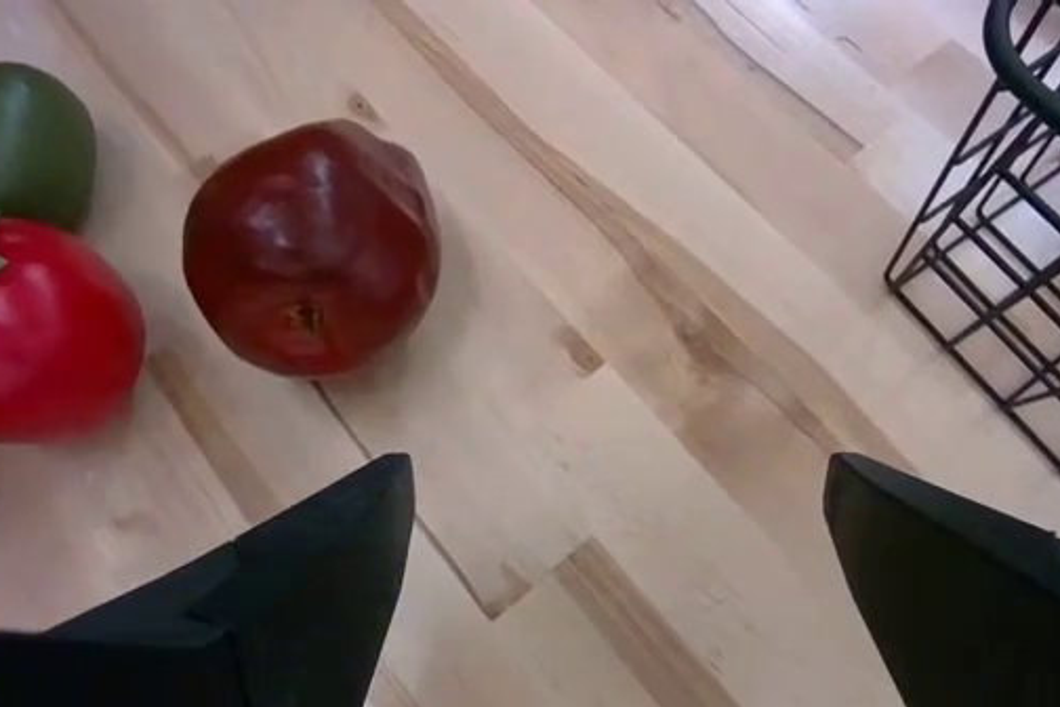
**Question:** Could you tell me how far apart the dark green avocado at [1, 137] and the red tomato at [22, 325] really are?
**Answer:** 89 millimeters

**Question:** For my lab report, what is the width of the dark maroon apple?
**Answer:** 76 millimeters

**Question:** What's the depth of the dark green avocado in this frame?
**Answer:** 232 millimeters

